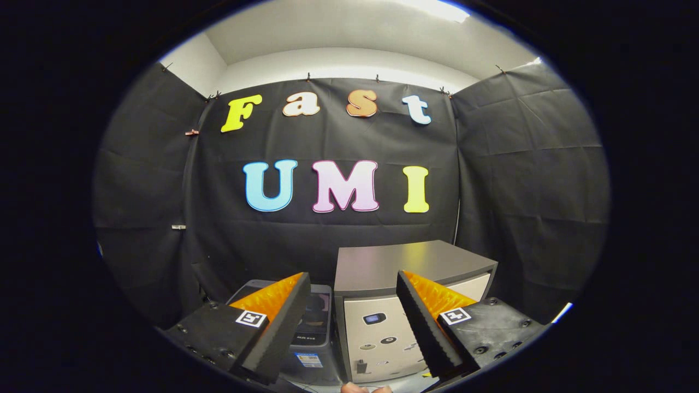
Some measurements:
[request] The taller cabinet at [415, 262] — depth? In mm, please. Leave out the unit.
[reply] 422
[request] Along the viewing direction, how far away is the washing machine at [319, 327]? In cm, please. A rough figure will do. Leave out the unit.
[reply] 39
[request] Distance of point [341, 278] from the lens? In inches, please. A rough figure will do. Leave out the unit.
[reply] 14
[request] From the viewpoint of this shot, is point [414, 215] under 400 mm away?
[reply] no
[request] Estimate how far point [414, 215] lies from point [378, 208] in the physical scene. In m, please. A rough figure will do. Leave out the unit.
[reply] 0.21
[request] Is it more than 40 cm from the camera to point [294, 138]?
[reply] yes
